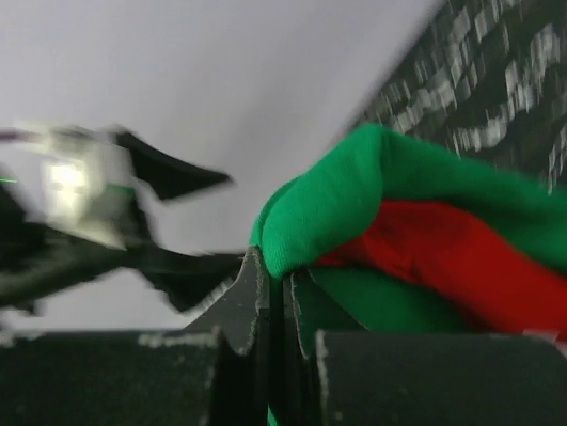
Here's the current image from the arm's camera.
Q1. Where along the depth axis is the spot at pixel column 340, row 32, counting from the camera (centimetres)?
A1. 67.9

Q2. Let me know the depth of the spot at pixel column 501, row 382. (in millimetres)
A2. 32

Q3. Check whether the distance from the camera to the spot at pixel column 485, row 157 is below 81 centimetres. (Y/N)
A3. Y.

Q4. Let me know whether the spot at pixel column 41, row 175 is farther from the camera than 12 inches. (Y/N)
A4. Y.

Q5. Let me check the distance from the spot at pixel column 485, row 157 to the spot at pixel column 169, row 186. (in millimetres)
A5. 375

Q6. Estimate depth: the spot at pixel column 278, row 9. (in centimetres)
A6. 62.0

